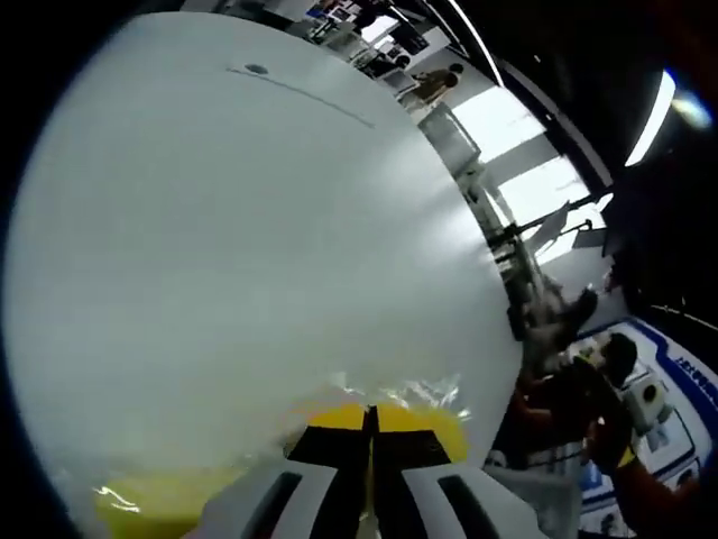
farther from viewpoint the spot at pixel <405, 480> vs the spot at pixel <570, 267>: the spot at pixel <570, 267>
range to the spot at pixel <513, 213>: 3824 mm
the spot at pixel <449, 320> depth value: 279 mm
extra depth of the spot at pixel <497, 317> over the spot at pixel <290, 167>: 287 mm
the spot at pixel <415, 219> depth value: 315 mm
